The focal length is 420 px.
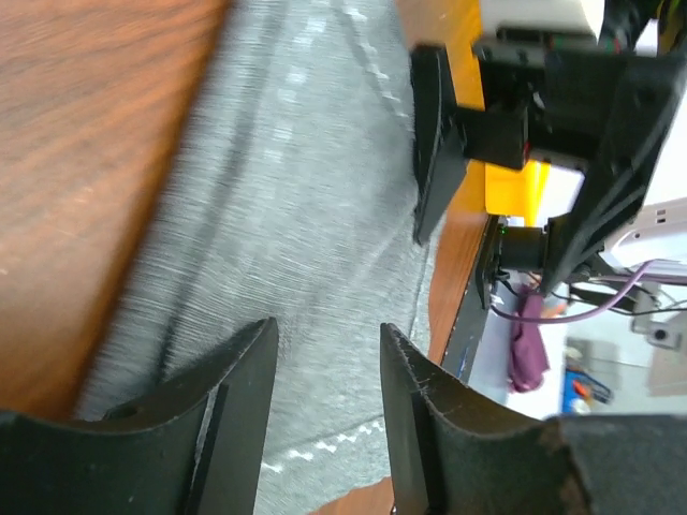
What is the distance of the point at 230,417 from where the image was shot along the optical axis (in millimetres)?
86

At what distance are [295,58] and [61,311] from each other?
0.377 ft

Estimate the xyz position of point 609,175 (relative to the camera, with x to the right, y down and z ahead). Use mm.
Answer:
(127, -42, 204)

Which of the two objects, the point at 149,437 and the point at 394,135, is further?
the point at 394,135

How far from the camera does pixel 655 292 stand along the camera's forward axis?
90.0 centimetres

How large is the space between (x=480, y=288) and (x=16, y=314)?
0.509m

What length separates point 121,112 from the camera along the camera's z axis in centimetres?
10.5

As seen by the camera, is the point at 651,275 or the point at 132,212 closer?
the point at 132,212

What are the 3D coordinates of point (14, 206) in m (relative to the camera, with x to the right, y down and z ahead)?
(-0.070, -0.011, 0.086)

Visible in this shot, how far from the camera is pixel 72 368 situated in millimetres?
99

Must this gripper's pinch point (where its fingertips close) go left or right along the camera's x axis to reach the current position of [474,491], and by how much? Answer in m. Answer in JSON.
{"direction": "right", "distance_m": 0.023}

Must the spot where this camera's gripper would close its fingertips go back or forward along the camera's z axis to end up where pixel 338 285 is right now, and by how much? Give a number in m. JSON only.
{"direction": "forward", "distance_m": 0.053}

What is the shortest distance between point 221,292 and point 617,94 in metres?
0.191

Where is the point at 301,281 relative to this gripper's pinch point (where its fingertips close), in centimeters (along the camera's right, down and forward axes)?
(-1.2, -1.6, 2.6)

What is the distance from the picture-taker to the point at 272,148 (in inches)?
5.84

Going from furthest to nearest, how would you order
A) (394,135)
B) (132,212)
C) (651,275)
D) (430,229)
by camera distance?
1. (651,275)
2. (430,229)
3. (394,135)
4. (132,212)

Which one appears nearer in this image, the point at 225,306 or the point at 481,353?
the point at 225,306

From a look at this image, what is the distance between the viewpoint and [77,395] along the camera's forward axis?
0.329 ft

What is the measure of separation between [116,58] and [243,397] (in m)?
0.088

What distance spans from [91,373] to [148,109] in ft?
0.229

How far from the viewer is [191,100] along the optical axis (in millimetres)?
123

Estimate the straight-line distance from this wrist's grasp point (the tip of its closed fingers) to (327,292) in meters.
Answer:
0.046

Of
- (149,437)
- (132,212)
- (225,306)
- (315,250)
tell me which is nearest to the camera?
(149,437)

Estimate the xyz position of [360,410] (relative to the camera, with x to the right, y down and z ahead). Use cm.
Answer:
(0.5, 8.4, 23.4)

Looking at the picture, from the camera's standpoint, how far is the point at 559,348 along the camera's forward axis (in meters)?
2.615

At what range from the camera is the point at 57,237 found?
0.094 metres
